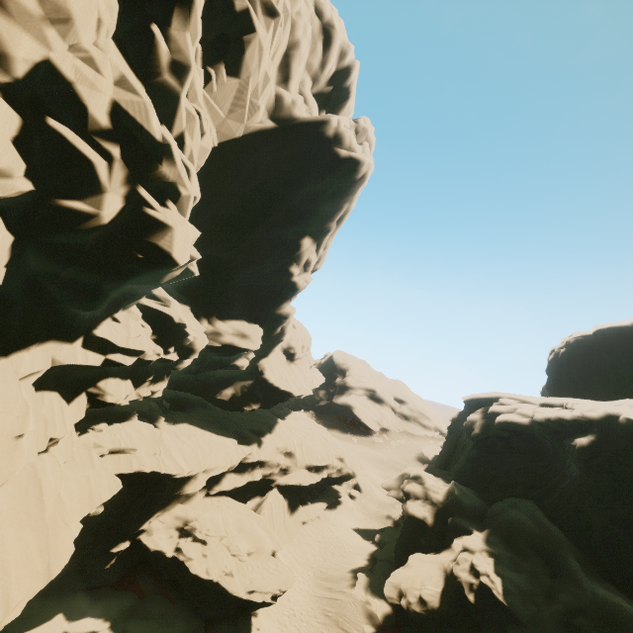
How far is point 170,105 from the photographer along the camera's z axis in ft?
40.5

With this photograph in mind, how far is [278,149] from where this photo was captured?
23.6m

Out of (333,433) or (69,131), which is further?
(333,433)

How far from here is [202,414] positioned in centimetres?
3525

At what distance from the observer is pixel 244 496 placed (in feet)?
115

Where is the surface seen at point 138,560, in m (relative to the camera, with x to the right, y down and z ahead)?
(-11.67, 16.03, 20.81)

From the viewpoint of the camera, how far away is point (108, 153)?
8414mm

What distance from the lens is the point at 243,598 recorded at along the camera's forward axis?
59.4ft

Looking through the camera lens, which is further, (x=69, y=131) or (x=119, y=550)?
(x=119, y=550)

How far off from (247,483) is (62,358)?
2531cm

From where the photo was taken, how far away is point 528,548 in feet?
70.0

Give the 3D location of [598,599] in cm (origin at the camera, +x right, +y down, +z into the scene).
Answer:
(1571, 1577, 1761)

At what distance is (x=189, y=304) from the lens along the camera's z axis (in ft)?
78.6

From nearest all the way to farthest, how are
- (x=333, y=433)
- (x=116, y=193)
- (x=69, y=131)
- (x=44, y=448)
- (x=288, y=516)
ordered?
(x=69, y=131) → (x=116, y=193) → (x=44, y=448) → (x=288, y=516) → (x=333, y=433)

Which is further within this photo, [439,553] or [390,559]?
[390,559]

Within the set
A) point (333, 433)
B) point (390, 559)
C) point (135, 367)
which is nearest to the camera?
point (135, 367)

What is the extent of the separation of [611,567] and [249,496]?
3214cm

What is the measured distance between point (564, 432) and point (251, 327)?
91.1 ft

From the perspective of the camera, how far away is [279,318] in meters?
34.3

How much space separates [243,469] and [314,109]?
107 ft

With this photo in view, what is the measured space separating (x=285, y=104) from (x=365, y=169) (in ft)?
31.2

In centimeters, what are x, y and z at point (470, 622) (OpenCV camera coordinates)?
(883, 1758, 1817)

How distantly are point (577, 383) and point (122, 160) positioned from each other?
55.6 metres
